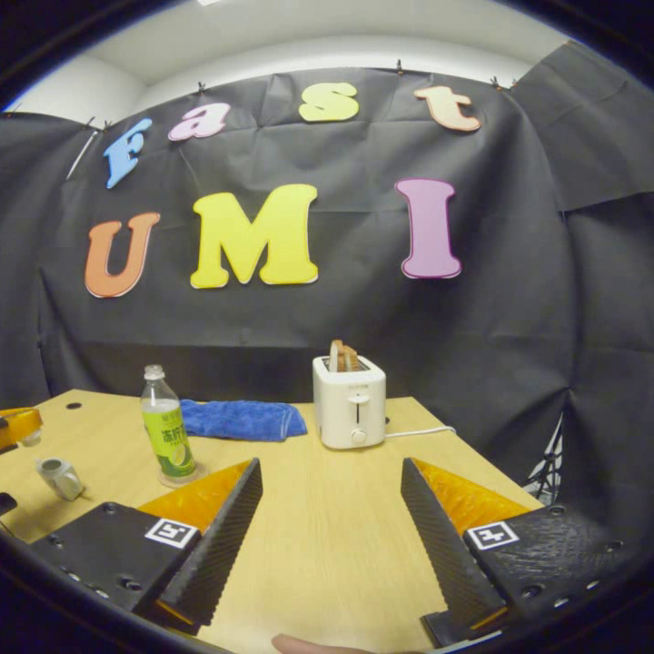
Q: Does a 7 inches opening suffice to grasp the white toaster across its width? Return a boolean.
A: True
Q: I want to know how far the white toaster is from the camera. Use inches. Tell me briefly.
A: Roughly 21.5 inches from the viewpoint.
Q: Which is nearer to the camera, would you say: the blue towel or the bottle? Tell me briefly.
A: Should be the bottle.
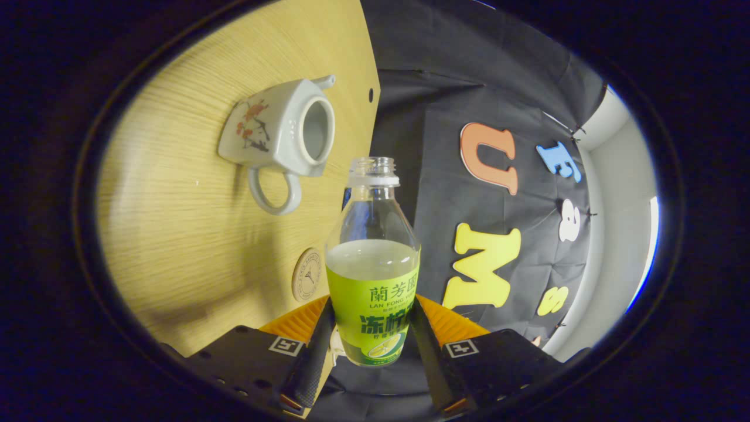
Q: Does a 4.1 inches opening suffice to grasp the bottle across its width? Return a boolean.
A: True
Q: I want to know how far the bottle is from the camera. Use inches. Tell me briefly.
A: Roughly 4.2 inches from the viewpoint.
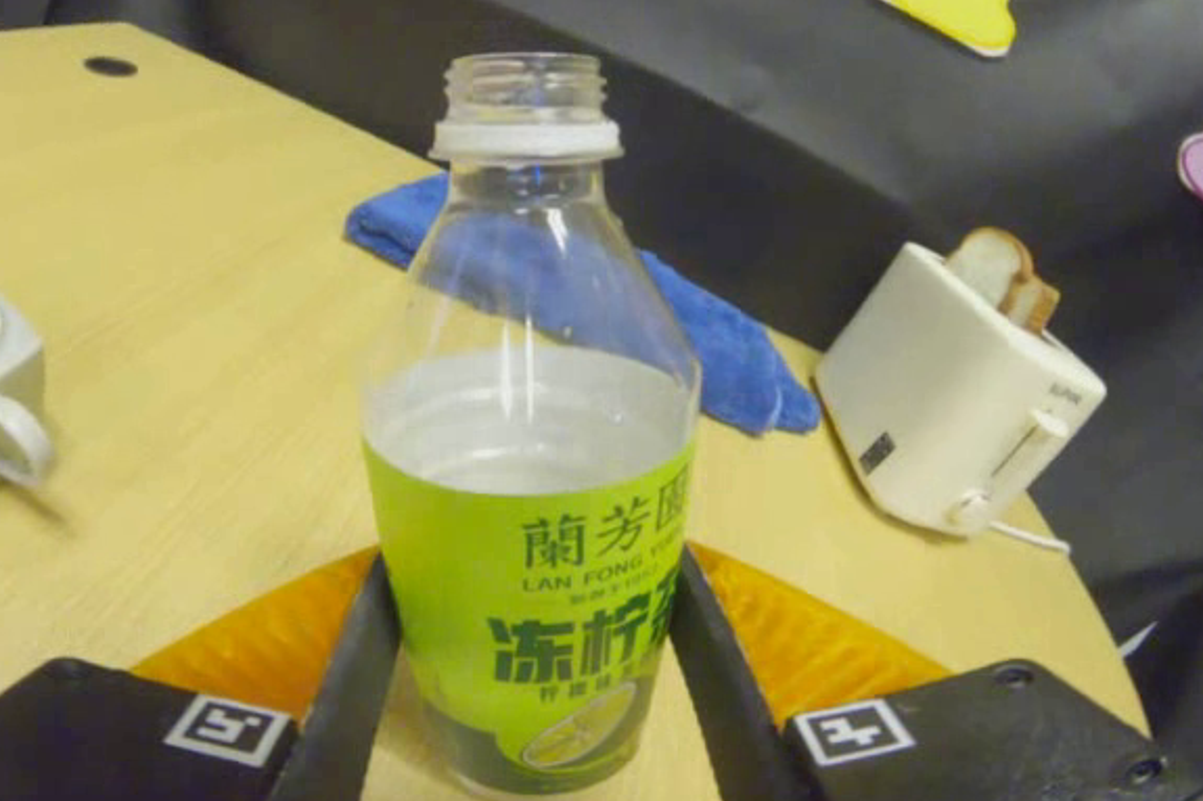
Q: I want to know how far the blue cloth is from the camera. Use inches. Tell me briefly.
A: Roughly 17.4 inches from the viewpoint.
